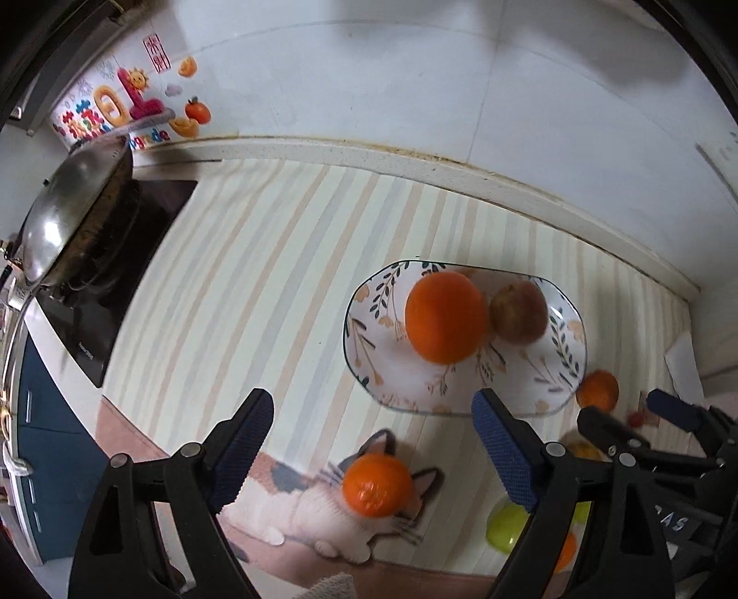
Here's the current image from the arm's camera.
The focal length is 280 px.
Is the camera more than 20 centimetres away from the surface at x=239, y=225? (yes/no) Yes.
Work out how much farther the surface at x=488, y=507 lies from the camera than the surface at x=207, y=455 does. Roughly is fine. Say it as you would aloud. Seventeen centimetres.
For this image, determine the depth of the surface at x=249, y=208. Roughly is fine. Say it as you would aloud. Thirty-seven centimetres.
